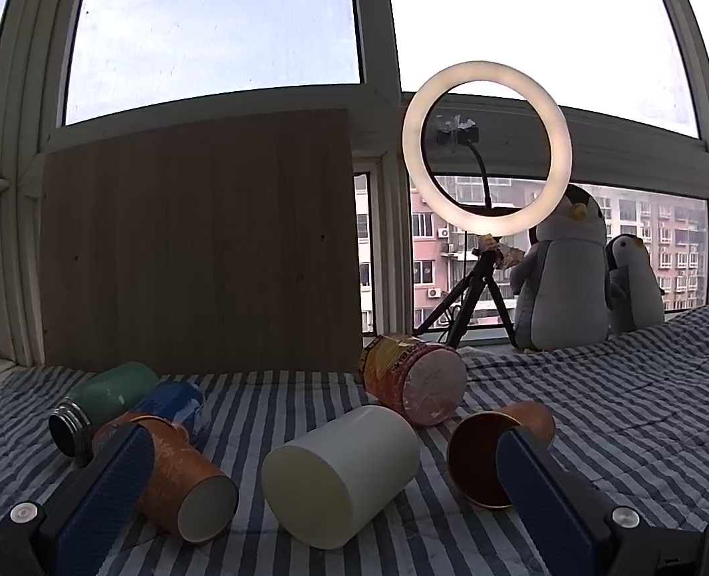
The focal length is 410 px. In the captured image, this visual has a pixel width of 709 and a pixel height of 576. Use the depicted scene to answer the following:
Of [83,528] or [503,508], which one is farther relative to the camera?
[503,508]

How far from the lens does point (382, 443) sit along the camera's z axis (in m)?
0.247

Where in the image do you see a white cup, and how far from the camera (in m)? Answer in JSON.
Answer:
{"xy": [342, 475], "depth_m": 0.206}

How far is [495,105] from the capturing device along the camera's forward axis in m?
0.612

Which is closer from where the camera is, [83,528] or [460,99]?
[83,528]

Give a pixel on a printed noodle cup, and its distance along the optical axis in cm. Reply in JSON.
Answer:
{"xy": [415, 379], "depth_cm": 37.4}

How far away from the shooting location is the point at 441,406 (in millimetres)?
390

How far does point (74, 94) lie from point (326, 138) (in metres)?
0.525

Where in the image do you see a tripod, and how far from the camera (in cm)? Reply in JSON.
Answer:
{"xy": [484, 265], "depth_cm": 60.3}

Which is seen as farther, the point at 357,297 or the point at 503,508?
the point at 357,297

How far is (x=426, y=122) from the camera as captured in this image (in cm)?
57.6

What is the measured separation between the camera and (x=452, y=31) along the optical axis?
2.127 ft

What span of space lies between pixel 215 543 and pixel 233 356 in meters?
0.375

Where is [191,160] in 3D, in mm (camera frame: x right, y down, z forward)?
(-247, -199, 577)

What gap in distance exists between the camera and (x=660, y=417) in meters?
0.332

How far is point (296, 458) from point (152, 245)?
1.557 ft

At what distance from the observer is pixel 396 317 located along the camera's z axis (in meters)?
0.666

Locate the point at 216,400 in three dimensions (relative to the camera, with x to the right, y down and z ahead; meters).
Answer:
(-0.164, 0.134, 0.458)

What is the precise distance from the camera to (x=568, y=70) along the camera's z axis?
68.2cm

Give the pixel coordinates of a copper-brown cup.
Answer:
(488, 459)

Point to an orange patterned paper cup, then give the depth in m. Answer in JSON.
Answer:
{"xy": [189, 485], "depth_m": 0.207}

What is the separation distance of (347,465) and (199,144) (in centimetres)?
54.2
